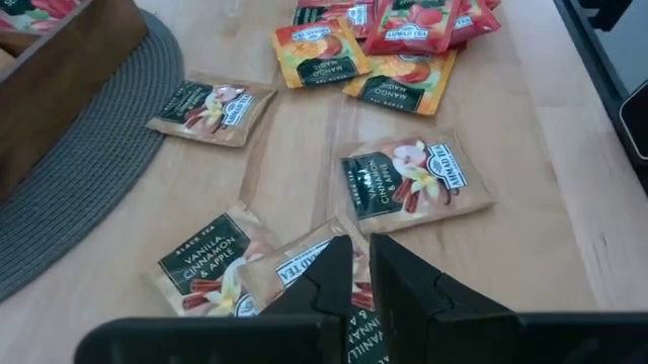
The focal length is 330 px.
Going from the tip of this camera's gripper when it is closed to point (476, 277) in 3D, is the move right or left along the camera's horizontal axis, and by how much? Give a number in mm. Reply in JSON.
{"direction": "right", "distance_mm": 63}

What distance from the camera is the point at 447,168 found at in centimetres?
18.6

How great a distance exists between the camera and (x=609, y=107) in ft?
0.692

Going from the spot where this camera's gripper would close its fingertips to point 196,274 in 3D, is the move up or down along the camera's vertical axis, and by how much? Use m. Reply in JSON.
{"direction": "down", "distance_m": 0.025}

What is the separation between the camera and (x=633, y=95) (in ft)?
0.618

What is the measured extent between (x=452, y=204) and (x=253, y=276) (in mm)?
109

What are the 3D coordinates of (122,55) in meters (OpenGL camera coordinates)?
(-0.174, 0.112, -0.276)

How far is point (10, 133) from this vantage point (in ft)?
0.659

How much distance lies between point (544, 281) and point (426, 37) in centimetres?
17.8

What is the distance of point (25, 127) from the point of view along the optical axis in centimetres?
20.9

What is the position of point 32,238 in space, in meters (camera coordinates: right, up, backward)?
(-0.171, -0.030, -0.188)

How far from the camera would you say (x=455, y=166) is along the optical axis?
187 millimetres

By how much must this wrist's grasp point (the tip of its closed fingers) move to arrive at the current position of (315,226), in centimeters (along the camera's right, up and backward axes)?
(-1.6, -0.3, -7.0)

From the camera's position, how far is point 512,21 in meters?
0.268

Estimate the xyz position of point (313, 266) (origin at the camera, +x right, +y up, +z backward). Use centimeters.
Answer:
(-0.3, -1.9, -8.0)

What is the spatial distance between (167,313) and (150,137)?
0.125 m

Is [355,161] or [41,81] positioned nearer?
[355,161]

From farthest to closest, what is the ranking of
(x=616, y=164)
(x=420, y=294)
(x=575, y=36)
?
(x=575, y=36)
(x=616, y=164)
(x=420, y=294)

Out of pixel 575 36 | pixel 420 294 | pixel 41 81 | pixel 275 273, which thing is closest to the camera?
pixel 420 294

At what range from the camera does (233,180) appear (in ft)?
0.660

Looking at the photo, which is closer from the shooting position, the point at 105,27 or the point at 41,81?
the point at 41,81

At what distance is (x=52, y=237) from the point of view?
0.616 feet

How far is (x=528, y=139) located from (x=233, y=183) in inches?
7.26

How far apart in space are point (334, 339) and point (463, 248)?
140mm

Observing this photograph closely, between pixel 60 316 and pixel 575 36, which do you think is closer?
pixel 60 316

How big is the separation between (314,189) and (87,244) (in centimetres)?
13.2

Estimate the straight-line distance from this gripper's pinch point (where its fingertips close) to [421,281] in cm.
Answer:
4.0
